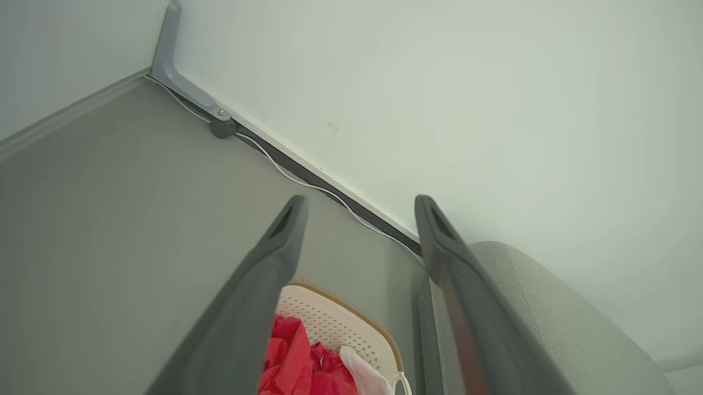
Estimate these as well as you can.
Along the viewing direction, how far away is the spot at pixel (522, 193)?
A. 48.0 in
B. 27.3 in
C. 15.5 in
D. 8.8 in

B

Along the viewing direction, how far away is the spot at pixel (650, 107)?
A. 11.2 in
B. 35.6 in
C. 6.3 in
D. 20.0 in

D

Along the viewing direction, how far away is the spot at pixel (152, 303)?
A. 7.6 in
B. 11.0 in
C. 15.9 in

C

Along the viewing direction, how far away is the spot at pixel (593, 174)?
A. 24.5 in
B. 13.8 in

A

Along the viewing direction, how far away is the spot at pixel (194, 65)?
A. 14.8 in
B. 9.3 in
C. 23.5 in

C

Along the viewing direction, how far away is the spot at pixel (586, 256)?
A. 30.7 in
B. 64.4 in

A

